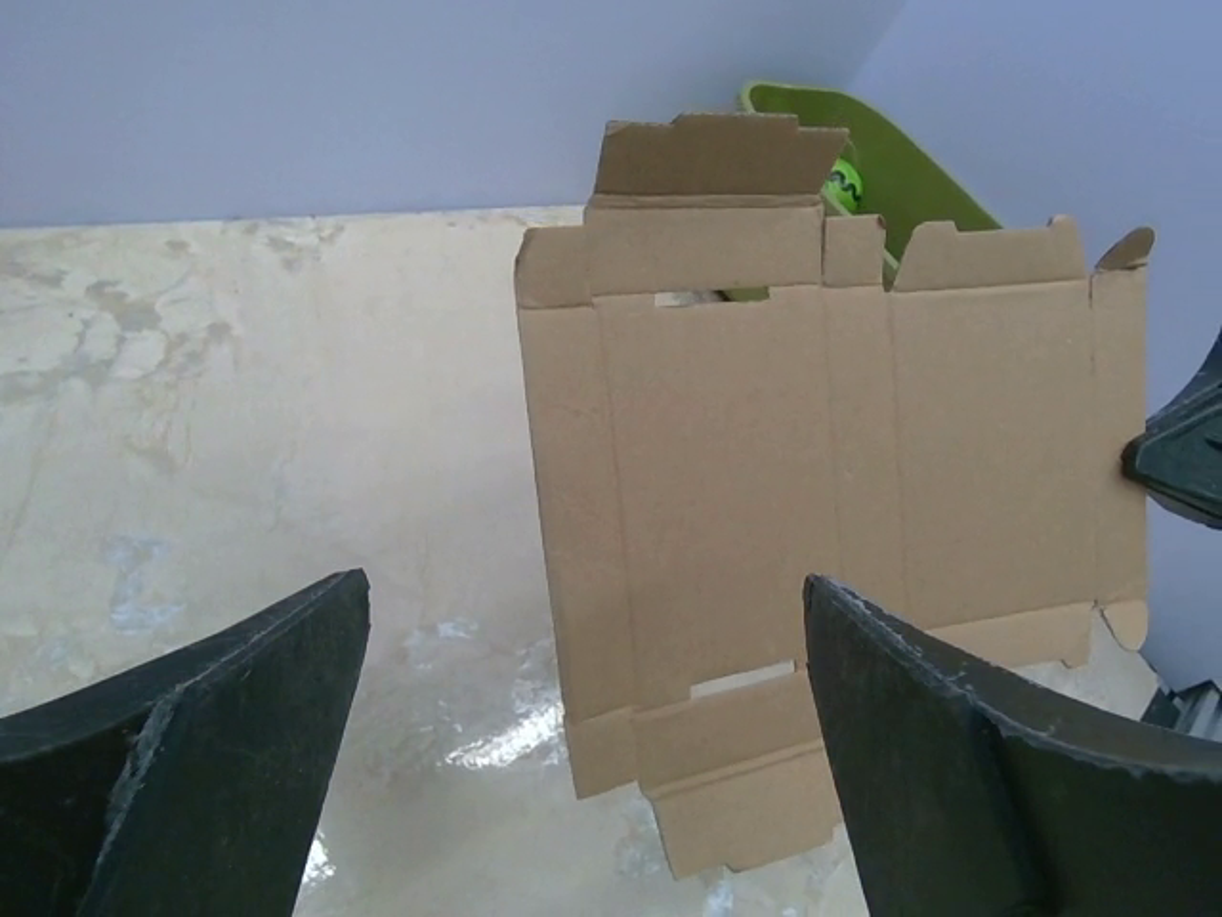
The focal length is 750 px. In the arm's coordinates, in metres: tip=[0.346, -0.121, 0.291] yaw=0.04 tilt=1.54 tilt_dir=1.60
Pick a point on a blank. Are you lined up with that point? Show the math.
Blank: at (821, 497)
Spot straight below the gripper: (361, 872)
Error right in the image ≈ 0.095 m
Error up in the image ≈ 0.073 m
Image right, in the arm's axes = (cos(yaw), sin(yaw)) = (cos(0.04), sin(0.04)) = (0.999, 0.040)
Image up, in the arm's axes = (-sin(yaw), cos(yaw)) = (-0.040, 0.999)
Move = error right × image right + error up × image up = 0.095 × (0.999, 0.040) + 0.073 × (-0.040, 0.999) = (0.092, 0.077) m
New position = tip + move = (0.346, -0.121) + (0.092, 0.077) = (0.438, -0.044) m
Length of the move = √(0.092² + 0.077²) = 0.120 m
Lined up (within 0.02 m)? 0.120 ≥ 0.02, so no
